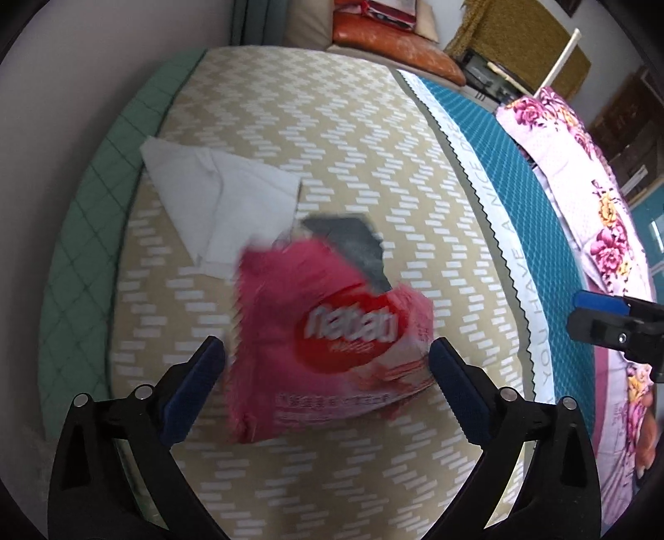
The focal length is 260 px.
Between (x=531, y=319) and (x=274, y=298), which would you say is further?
(x=531, y=319)

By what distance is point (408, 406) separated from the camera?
0.12m

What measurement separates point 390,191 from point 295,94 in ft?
0.48

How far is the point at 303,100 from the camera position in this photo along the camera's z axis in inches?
8.26

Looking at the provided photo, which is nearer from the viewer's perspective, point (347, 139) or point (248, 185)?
point (248, 185)

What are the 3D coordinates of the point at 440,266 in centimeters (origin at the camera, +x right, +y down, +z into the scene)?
(8.2, -0.3, 16.8)

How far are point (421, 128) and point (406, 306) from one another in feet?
0.78

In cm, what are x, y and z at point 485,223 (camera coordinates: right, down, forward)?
(15.1, -4.4, 20.2)

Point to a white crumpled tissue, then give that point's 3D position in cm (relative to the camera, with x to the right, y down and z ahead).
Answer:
(224, 207), at (-6.2, -3.9, 14.5)

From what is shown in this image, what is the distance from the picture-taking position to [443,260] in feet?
0.56

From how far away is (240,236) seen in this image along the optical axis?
141mm

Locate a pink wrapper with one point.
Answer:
[332, 344]

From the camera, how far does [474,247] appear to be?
185 mm

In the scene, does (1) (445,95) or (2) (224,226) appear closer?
(2) (224,226)

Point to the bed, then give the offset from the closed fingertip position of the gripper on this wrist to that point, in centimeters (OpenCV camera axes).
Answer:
(332, 124), offset (0.7, -16.6, 7.2)

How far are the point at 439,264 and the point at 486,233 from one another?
7.8cm

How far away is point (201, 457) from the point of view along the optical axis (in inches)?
3.55

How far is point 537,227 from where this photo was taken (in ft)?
0.77

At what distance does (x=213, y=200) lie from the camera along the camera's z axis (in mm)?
145

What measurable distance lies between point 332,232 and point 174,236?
0.321ft
